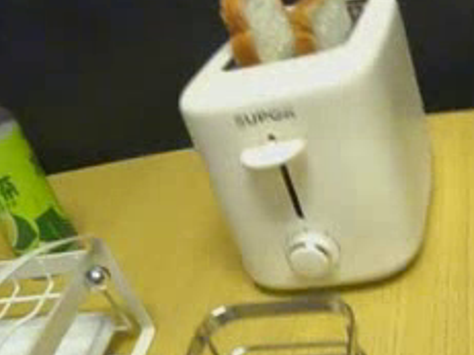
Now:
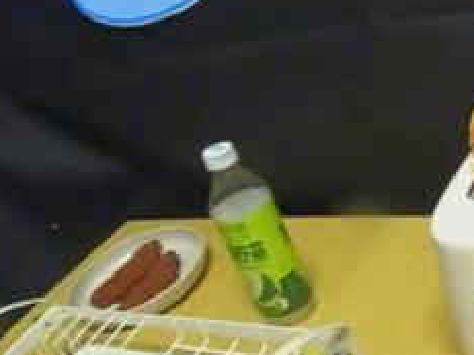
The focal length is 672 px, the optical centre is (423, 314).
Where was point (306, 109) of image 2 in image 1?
[67, 52]
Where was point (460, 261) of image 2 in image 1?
[216, 131]
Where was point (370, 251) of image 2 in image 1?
[139, 190]
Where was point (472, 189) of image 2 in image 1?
[229, 64]
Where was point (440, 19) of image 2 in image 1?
out of view
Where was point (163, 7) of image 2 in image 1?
out of view
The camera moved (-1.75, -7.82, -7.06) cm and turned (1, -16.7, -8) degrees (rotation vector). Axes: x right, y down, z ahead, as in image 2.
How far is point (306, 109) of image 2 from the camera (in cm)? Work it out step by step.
Same point in image 1: (67, 52)
Lens distortion: too large to triangulate
Depth: about 79.3 cm
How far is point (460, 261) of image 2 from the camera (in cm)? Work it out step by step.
Same point in image 1: (216, 131)
Lens distortion: too large to triangulate
Depth: about 44.4 cm
